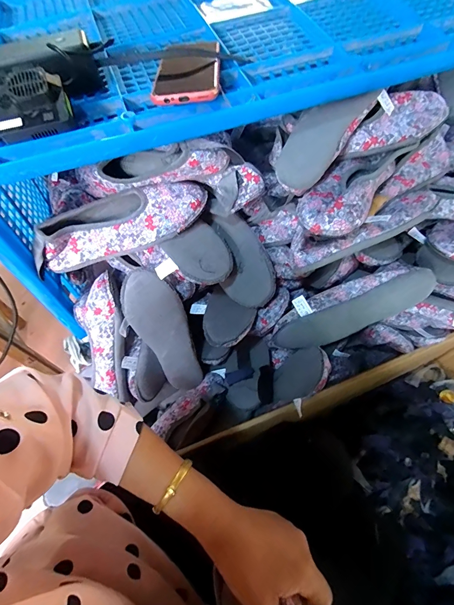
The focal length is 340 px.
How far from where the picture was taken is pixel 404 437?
2.662ft

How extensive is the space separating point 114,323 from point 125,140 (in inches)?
11.13

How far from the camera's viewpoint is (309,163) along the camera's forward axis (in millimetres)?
453

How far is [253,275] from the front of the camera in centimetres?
53.0

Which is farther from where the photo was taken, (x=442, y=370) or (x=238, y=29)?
(x=442, y=370)

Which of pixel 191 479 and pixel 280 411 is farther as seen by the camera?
pixel 280 411

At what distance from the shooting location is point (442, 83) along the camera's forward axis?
0.723 meters

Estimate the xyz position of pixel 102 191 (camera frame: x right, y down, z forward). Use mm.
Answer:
(-193, -173, 521)

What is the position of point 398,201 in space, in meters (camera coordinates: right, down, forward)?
(0.279, -0.164, 0.546)

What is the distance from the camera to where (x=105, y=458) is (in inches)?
11.72

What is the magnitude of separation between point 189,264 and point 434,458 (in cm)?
75.1

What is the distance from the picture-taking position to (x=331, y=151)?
0.456 meters

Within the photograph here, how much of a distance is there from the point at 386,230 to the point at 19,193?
1.839ft

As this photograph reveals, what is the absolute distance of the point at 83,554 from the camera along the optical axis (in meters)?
0.365

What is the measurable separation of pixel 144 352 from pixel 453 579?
2.420 feet

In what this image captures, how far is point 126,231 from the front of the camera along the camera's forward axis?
48.2cm

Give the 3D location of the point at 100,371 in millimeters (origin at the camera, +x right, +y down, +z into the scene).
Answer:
(-210, 115, 556)

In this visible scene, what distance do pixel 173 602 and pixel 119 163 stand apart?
0.565 metres

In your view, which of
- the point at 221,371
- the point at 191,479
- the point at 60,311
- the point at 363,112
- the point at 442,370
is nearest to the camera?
the point at 191,479

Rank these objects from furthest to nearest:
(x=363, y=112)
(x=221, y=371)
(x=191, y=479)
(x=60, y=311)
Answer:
(x=221, y=371) → (x=60, y=311) → (x=363, y=112) → (x=191, y=479)

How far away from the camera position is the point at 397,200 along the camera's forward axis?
547mm

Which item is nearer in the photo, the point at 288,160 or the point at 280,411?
the point at 288,160

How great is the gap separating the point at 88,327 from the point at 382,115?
56.6 centimetres
